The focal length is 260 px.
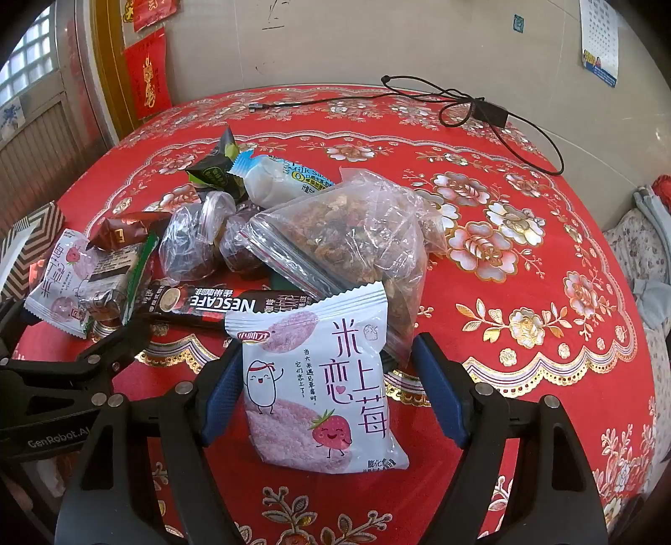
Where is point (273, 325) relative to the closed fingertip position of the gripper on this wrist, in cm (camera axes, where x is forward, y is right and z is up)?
(-3.2, -2.4, 1.7)

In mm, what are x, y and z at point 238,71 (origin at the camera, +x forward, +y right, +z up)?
(444, -223, 484)

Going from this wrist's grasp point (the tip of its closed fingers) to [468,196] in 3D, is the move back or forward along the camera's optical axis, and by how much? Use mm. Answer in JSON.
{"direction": "forward", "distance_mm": 67}

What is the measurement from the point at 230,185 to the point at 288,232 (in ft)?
0.240

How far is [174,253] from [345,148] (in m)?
0.196

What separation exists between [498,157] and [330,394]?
0.331 meters

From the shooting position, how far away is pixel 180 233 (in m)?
0.126

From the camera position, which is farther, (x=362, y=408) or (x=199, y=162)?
(x=199, y=162)

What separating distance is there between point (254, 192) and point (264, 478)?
0.135 m

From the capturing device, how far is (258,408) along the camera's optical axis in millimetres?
81

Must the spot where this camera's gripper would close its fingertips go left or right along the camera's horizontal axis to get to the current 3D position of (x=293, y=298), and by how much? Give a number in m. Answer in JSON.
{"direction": "left", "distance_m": 0.019}

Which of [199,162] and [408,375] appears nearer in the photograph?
[408,375]

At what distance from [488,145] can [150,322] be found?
41.1cm

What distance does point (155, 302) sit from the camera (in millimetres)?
122

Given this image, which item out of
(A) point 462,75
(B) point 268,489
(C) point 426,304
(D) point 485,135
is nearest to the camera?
(B) point 268,489

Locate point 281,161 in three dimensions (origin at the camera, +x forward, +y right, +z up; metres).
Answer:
(0.137, -0.029, 0.065)

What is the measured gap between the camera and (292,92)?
40.9 centimetres

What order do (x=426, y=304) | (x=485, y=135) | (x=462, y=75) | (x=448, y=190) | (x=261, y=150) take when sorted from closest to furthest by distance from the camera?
1. (x=426, y=304)
2. (x=448, y=190)
3. (x=261, y=150)
4. (x=485, y=135)
5. (x=462, y=75)

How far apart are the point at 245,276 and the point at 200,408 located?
0.287 feet

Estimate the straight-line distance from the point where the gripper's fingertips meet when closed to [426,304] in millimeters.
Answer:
54

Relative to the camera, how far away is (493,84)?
0.389m

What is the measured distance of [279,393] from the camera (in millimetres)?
83

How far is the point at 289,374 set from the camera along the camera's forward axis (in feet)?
0.280

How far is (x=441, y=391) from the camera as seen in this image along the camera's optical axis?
7.8 centimetres

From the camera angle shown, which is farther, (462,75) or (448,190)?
(462,75)

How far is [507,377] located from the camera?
106 mm

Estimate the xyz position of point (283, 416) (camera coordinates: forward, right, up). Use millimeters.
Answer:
(80, -17, -50)
